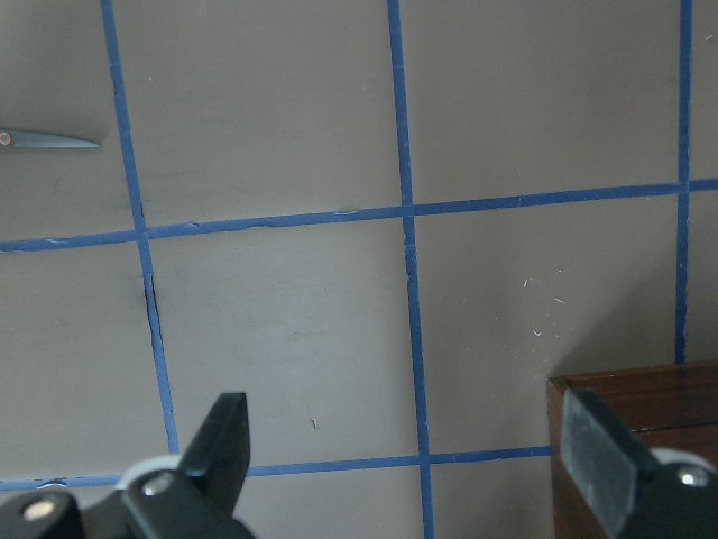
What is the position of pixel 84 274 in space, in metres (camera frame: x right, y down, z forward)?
(-0.254, 0.006, 0.468)

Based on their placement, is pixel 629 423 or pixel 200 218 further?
pixel 200 218

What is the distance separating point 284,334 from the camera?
0.47 m

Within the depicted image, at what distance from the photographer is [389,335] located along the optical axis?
1.554 feet

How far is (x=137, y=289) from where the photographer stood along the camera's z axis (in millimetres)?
470

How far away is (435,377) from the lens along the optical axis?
1.574 feet

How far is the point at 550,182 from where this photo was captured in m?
0.45

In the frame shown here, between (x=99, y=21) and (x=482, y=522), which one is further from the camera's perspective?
(x=482, y=522)

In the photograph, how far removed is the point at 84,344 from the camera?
1.573 ft

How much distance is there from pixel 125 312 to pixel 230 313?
96 millimetres

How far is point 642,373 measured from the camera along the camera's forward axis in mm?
457

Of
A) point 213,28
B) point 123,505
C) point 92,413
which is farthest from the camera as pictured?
point 92,413

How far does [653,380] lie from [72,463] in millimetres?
535

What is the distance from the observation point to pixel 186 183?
454mm

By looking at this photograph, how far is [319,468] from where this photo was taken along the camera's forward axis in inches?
19.61

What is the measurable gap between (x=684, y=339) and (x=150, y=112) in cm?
50.9

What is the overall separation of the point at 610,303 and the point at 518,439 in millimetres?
151

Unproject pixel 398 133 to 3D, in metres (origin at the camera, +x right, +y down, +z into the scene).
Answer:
(0.026, -0.114, 0.444)

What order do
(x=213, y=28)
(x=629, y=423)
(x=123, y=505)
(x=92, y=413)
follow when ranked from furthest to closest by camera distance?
(x=92, y=413), (x=213, y=28), (x=629, y=423), (x=123, y=505)

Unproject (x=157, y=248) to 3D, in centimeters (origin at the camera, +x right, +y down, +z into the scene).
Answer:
(-18.6, -1.7, 46.4)

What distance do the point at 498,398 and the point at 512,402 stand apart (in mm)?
13

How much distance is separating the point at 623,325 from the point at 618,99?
195 millimetres

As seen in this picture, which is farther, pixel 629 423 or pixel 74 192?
pixel 74 192
